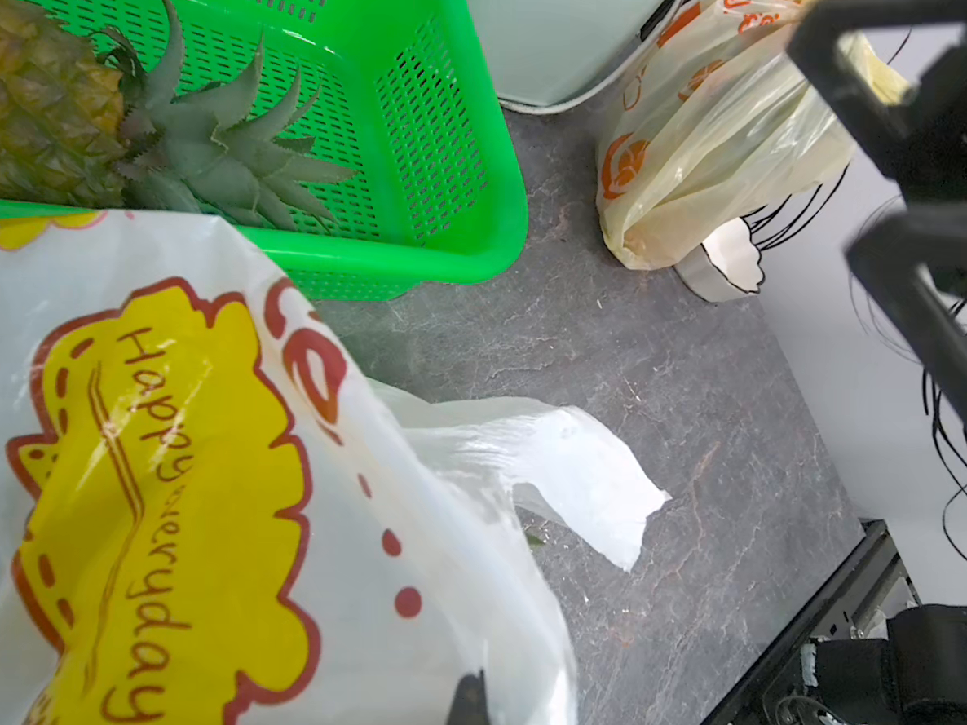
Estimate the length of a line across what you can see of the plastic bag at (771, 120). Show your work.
Real size ~ 18.5 cm
Opposite edges: (654, 51), (844, 164)
Apparent size = sqrt((844 - 654)**2 + (164 - 51)**2) = 221 px
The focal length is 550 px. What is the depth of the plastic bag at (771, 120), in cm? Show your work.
Distance from the camera = focal length * real size / apparent size = 550 * 18.5 / 221 = 46.0 cm
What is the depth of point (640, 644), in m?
0.396
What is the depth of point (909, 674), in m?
0.408
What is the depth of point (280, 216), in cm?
26.2
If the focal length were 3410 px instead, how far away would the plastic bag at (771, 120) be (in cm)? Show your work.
Distance from the camera = focal length * real size / apparent size = 3410 * 18.5 / 221 = 285.5 cm
